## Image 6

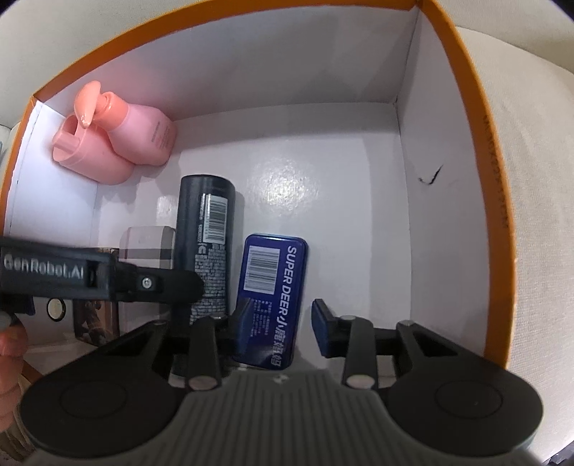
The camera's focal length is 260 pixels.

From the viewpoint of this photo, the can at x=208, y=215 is 16.7 centimetres away.
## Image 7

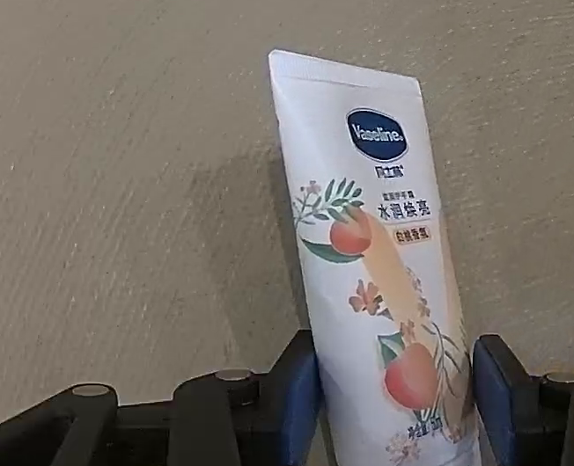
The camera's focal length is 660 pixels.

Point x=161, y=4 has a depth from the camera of 18.7 centimetres.
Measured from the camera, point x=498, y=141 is 19.1 centimetres away.
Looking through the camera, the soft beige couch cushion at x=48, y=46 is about 18.0 centimetres away.
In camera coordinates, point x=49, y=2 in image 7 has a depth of 18.3 centimetres.
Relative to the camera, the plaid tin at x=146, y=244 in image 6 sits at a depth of 18.7 centimetres.
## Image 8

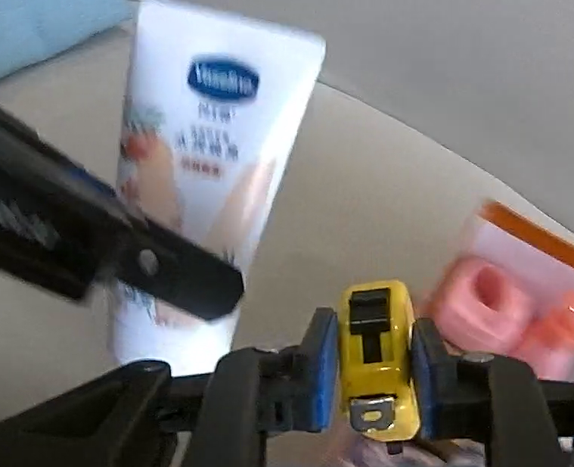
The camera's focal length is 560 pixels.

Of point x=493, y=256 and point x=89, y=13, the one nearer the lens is point x=493, y=256.
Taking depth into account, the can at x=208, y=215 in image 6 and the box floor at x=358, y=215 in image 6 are 10.0 centimetres apart.
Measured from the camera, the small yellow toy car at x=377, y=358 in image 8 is 12.3 centimetres away.
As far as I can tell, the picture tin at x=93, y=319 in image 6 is 18.8 centimetres from the camera.
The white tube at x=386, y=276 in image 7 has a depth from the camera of 13.0 centimetres.
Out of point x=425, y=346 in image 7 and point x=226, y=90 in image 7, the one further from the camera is point x=226, y=90 in image 7.
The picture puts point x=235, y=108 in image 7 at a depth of 18.2 centimetres.
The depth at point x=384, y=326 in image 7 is 12.8 centimetres.
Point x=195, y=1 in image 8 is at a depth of 66.7 centimetres.
